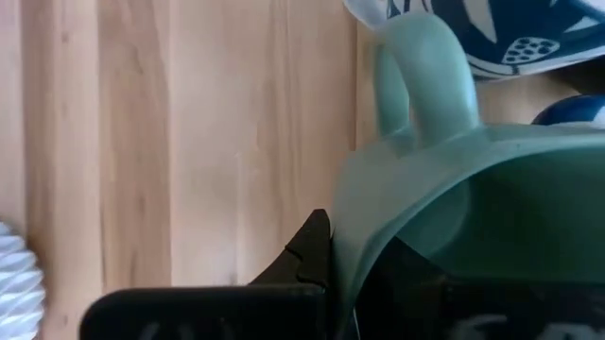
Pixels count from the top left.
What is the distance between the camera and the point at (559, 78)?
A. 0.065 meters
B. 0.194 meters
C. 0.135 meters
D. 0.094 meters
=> B
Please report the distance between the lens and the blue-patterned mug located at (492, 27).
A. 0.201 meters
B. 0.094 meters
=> B
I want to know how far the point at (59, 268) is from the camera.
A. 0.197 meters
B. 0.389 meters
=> A
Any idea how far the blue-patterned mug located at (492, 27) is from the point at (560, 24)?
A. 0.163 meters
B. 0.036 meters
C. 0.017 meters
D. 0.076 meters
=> C
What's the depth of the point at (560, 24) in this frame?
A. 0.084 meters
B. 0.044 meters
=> A
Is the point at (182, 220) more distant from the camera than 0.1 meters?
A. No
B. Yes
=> B
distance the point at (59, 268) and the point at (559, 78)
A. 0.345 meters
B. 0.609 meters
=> A
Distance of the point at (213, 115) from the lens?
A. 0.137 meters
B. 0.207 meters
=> B
